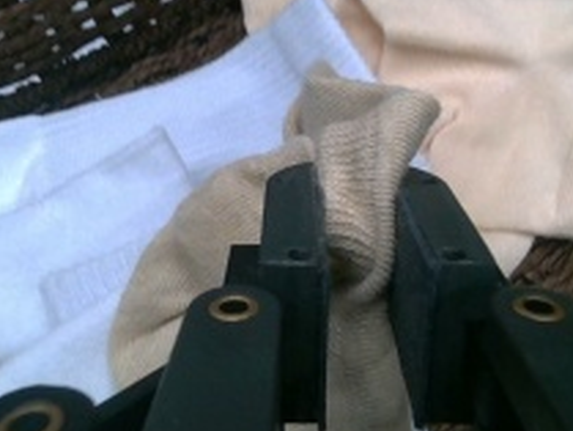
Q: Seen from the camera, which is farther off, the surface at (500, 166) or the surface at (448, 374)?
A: the surface at (500, 166)
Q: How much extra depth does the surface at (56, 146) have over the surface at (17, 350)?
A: 36 millimetres
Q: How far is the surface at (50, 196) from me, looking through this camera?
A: 157 millimetres
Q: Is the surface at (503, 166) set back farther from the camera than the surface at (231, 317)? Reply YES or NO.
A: YES
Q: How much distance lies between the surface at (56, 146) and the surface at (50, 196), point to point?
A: 26 millimetres
